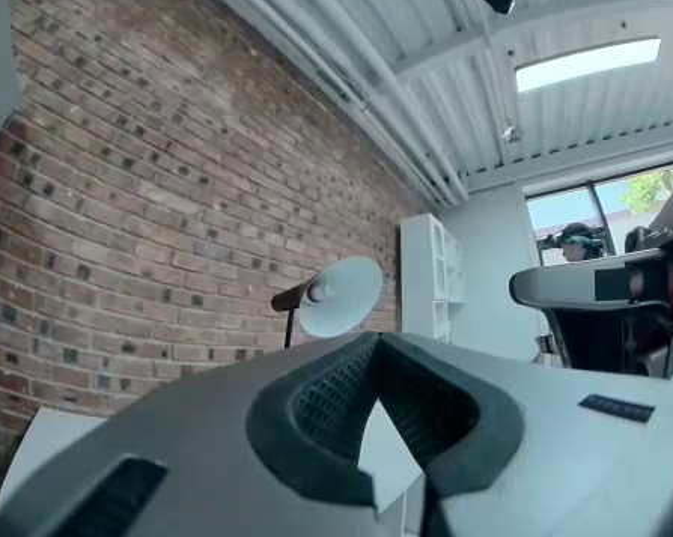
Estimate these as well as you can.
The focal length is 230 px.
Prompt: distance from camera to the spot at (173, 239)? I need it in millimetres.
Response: approx. 685 mm

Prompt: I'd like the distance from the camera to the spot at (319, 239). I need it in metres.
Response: approx. 1.177 m

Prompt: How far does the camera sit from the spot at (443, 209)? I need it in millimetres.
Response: approx. 2702 mm

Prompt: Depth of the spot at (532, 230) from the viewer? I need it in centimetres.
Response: approx. 196.1 cm

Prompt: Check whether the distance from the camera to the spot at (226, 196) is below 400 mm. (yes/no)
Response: no

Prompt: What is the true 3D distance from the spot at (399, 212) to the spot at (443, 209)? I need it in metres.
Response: approx. 1.204 m

